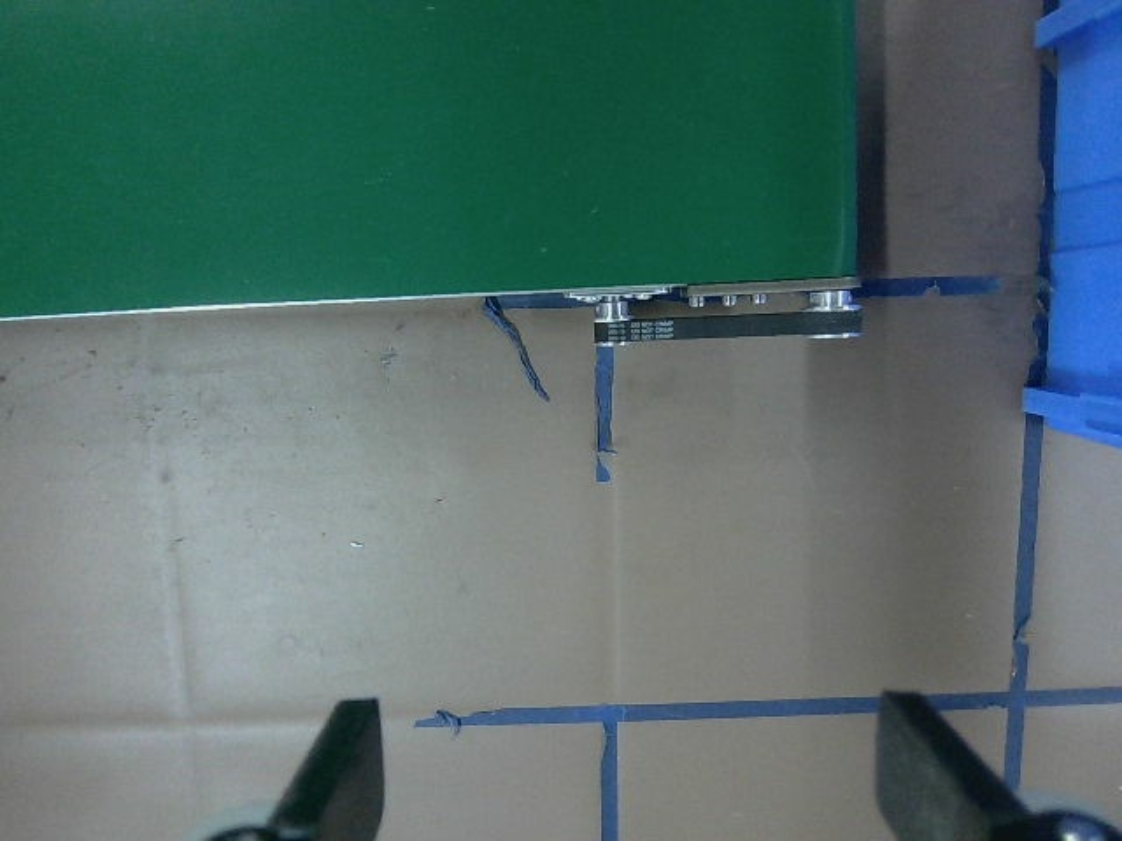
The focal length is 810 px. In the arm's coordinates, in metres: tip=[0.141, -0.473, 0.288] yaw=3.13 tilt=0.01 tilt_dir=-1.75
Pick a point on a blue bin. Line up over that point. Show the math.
Blue bin: pixel (1077, 402)
Going straight down, the gripper lands at: (587, 484)
Gap right in the picture ≈ 0.237 m
Gap up in the picture ≈ 0.045 m
Picture right, in the arm's axes = (cos(yaw), sin(yaw)) = (cos(3.13), sin(3.13)) = (-1.000, 0.012)
Picture up, in the arm's axes = (-sin(yaw), cos(yaw)) = (-0.012, -1.000)
Move = gap right × picture right + gap up × picture up = 0.237 × (-1.000, 0.012) + 0.045 × (-0.012, -1.000) = (-0.238, -0.042) m
New position = tip + move = (0.141, -0.473) + (-0.238, -0.042) = (-0.097, -0.515) m
Distance to move = √((-0.238)² + (-0.042)²) = 0.242 m
Lined up to begin with (within 0.02 m)? 0.242 ≥ 0.02, so no
